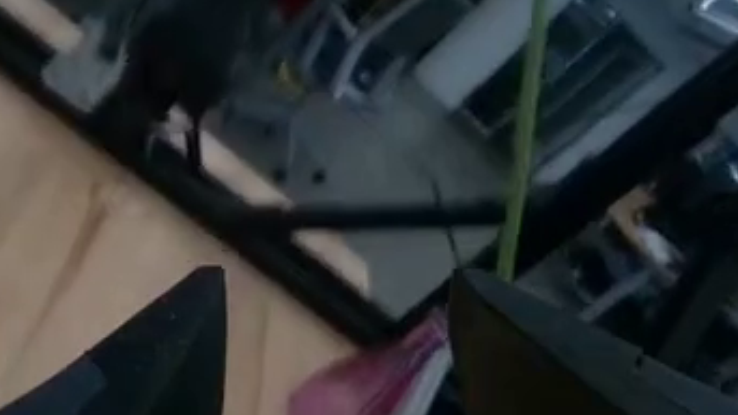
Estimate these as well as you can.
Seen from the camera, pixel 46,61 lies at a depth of 61 centimeters.
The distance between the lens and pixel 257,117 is 328 centimeters.
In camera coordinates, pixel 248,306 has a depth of 63 centimeters.
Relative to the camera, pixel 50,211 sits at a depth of 50 centimeters.
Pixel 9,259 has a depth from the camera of 44 centimeters.
